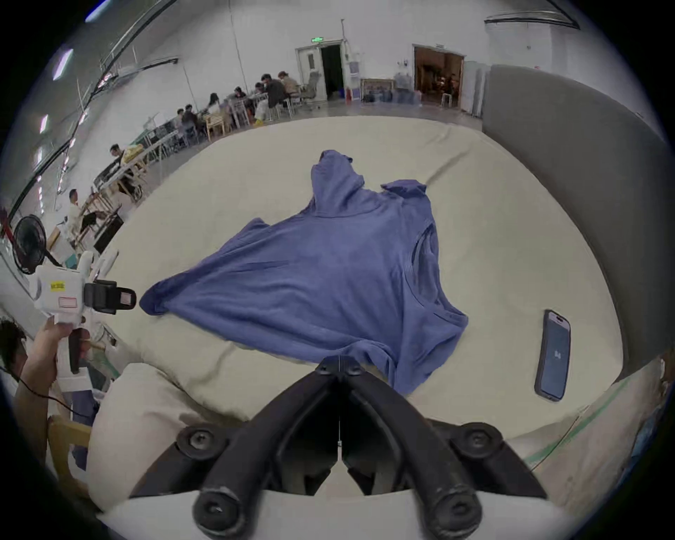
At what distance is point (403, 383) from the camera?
204 millimetres

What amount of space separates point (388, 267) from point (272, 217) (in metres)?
0.279

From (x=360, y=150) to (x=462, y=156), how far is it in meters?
0.384

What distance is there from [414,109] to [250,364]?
588.6 centimetres

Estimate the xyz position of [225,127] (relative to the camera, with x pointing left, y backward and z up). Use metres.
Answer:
(2.912, -3.796, 3.700)

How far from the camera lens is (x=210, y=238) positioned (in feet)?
1.354

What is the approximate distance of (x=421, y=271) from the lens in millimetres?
298

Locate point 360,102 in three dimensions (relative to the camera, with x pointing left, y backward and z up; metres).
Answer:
(-0.675, -4.443, 4.841)

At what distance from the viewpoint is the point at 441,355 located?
0.718 ft

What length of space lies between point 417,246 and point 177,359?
0.461m

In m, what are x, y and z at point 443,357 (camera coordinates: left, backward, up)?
(-0.136, -0.217, -0.112)

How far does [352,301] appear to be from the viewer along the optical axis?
0.284 metres

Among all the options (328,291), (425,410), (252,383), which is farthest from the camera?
(328,291)

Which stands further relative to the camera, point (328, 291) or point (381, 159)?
point (381, 159)

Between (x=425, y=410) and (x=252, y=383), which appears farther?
(x=252, y=383)

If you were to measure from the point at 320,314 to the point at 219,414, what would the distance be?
0.214 meters

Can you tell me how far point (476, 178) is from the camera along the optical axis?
0.474m

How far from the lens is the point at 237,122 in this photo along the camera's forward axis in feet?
12.811

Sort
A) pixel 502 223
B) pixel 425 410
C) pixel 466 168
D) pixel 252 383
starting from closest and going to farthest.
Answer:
pixel 425 410 < pixel 252 383 < pixel 502 223 < pixel 466 168

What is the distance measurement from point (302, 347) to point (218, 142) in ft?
5.411

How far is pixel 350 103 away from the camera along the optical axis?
4.454m

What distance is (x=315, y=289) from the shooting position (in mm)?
300

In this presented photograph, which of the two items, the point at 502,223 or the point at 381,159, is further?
the point at 381,159
